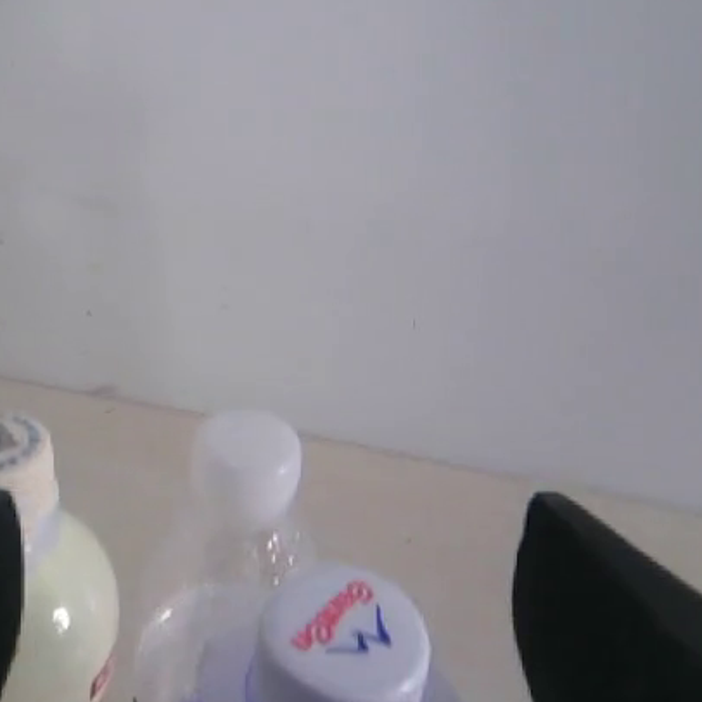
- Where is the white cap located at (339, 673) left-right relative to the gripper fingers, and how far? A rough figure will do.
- 1 cm to the right
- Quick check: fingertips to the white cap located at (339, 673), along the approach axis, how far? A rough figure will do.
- 2 cm
